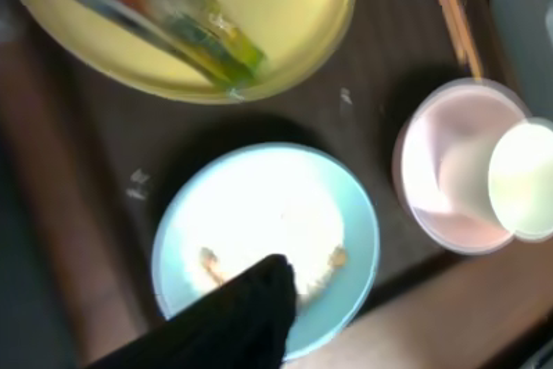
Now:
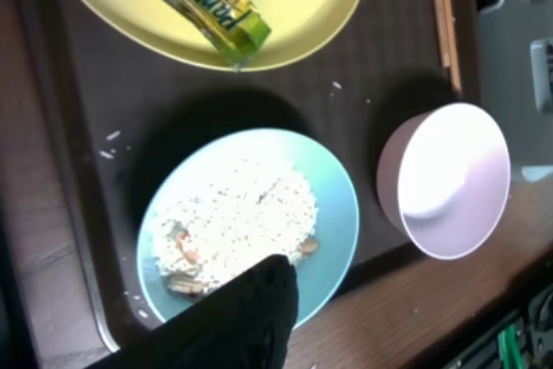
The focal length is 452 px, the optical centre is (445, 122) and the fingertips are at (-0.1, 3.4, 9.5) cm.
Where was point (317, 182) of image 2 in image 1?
[339, 195]
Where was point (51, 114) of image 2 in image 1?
[83, 168]
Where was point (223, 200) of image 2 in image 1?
[246, 222]
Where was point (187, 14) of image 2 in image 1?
[184, 58]
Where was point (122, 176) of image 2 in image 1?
[148, 209]
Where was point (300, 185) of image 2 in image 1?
[323, 199]
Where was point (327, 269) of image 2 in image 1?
[356, 279]
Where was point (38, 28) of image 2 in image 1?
[61, 98]
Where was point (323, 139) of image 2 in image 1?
[338, 153]
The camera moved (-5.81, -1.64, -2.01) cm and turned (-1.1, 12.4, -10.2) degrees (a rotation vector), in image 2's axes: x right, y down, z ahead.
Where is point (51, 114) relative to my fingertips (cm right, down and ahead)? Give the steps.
Match in image 1: (83, 168)
Lens distortion: small
Without the rotation = (83, 168) rotated by (1.1, -12.4, 10.2) degrees = (-117, 79)
Disparity in x = -117 − 51 = -168 px
Pixels from centre = -117 − 445 = -562 px
Depth = (focal length × move right − pixels from centre × move ahead) ÷ disparity = (452 × (-5.81) − (-562) × (-2.01)) ÷ (-168) = (-2626.12 − 1129.62) ÷ (-168) = -3755.74 ÷ (-168) = 22.4 cm
Right of the camera ≈ -19.8 cm
Down from the camera ≈ -0.4 cm
Offset = (right, down, depth) − fingertips = (-19.8, -0.4, 22.4) − (-0.1, 3.4, 9.5) = (-19.7, -3.8, 12.9) cm
Between the fingers? no
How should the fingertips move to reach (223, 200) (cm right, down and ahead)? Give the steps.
Match in image 1: (246, 222)
Lens distortion: small
Without the rotation = (246, 222) rotated by (1.1, -12.4, 10.2) degrees = (99, 175)
Disparity in x = 99 − 223 = -124 px
Pixels from centre = 99 − 445 = -346 px
Depth = (focal length × move right − pixels from centre × move ahead) ÷ disparity = (452 × (-5.81) − (-346) × (-2.01)) ÷ (-124) = (-2626.12 − 695.46) ÷ (-124) = -3321.58 ÷ (-124) = 26.8 cm
Right of the camera ≈ -13.3 cm
Down from the camera ≈ 4.7 cm
Offset = (right, down, depth) − fingertips = (-13.3, 4.7, 26.8) − (-0.1, 3.4, 9.5) = (-13.2, 1.3, 17.3) cm
Between the fingers? no
